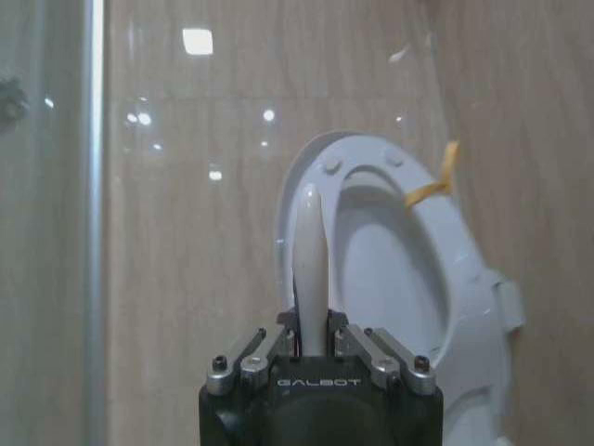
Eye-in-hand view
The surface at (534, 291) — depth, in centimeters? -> 78.5 cm.
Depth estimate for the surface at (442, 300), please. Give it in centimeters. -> 56.0 cm.
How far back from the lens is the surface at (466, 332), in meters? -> 0.490 m.
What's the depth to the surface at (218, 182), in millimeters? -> 824 mm.
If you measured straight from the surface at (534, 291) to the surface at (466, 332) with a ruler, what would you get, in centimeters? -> 45.5 cm.
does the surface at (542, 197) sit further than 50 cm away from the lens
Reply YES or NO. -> YES.
